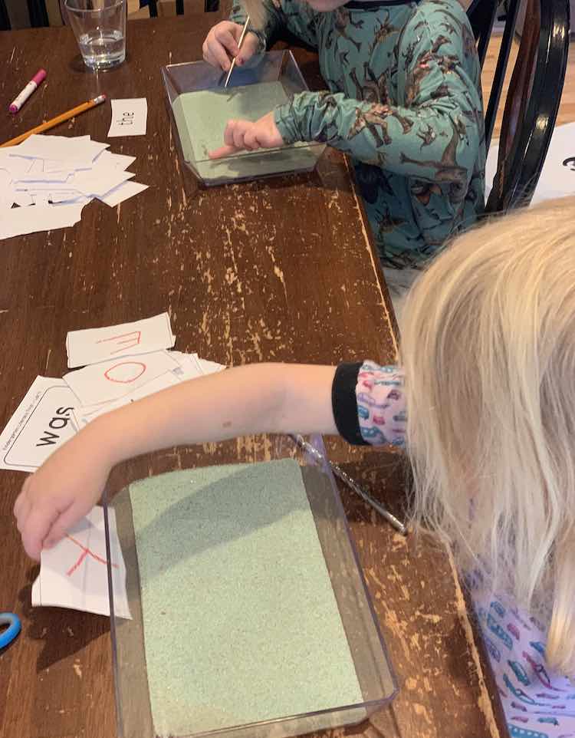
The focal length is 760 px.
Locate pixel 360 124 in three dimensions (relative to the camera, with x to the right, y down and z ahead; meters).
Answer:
(0.11, -0.36, 1.11)

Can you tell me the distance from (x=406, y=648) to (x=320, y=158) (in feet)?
2.61

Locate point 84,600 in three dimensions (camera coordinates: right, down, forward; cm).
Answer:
(-17, 19, 63)

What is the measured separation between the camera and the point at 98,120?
128 centimetres

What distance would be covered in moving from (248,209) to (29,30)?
2.72ft

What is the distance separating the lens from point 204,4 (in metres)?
2.03

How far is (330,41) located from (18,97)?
563 millimetres

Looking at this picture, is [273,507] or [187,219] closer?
[273,507]

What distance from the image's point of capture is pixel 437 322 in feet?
2.03

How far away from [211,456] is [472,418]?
0.26 m

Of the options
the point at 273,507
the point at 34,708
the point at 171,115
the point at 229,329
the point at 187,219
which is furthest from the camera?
the point at 171,115

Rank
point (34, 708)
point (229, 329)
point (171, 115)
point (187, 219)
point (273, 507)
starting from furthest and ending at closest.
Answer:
point (171, 115) > point (187, 219) > point (229, 329) > point (273, 507) > point (34, 708)

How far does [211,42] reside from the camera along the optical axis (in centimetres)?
133

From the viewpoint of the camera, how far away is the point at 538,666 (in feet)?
2.50

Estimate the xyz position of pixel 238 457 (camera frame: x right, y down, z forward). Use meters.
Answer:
(-0.05, 0.09, 0.75)

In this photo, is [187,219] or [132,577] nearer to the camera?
[132,577]

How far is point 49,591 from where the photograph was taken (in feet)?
2.06

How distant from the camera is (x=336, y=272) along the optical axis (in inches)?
38.0

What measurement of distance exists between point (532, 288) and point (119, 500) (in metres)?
0.40

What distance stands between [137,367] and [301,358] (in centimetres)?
19

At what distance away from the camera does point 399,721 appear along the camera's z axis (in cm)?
57

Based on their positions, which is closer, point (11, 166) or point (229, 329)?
point (229, 329)

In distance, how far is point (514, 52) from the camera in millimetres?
3275
